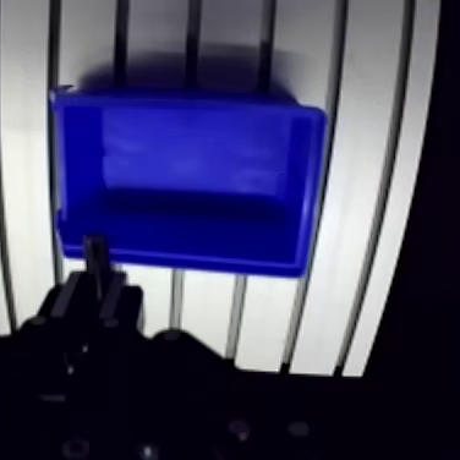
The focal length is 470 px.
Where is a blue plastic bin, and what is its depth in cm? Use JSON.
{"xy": [191, 165], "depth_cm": 33.5}
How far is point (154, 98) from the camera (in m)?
0.25
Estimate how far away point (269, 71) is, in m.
0.30
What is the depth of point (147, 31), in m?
0.30
